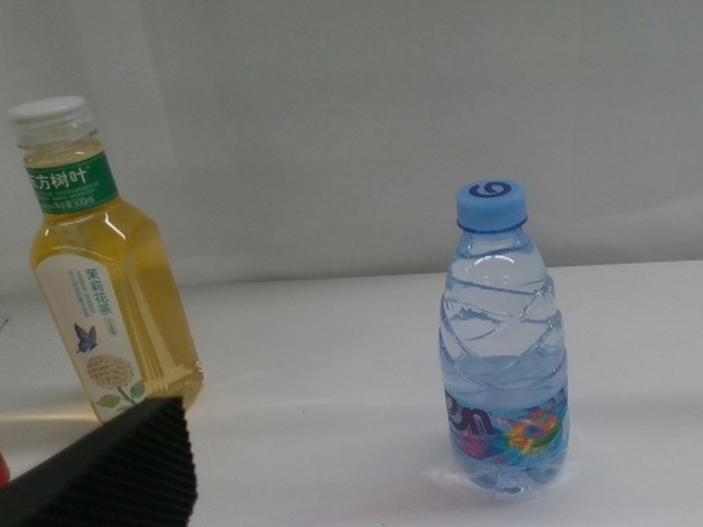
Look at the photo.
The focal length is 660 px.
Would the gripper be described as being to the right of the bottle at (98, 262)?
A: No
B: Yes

B: Yes

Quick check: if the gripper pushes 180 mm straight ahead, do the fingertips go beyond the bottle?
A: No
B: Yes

A: No

